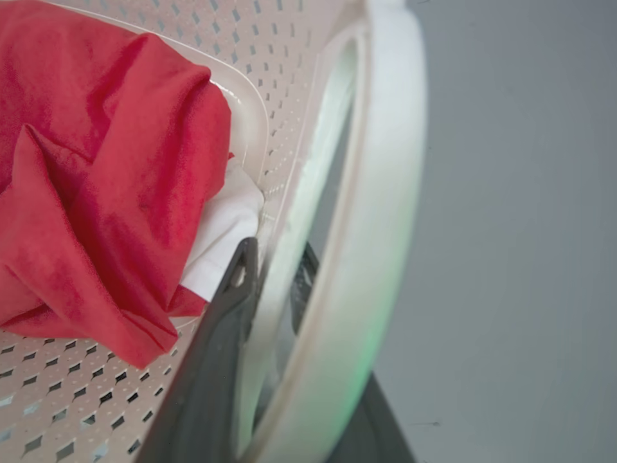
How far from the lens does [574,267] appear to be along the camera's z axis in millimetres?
467

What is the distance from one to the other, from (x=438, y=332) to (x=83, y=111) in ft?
1.157

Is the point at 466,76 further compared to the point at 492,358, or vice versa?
the point at 466,76

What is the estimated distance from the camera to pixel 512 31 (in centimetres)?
47.6

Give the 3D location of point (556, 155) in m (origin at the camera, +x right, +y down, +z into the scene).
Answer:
(0.349, -0.107, 0.485)

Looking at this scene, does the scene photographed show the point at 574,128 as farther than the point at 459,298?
Yes

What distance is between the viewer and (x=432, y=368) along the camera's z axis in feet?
1.092

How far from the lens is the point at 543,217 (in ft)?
1.551

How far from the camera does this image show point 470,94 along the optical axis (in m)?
0.466

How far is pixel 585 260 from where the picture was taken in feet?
1.552

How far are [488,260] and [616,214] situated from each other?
0.301 meters

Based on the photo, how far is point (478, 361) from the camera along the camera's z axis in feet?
1.138

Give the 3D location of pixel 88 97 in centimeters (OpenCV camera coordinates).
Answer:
(-13.1, -8.1, 17.3)

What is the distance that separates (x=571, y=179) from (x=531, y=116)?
105 millimetres

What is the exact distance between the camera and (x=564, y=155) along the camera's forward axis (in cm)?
48.6

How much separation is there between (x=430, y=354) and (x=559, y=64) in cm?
46.2

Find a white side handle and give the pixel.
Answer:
(372, 193)
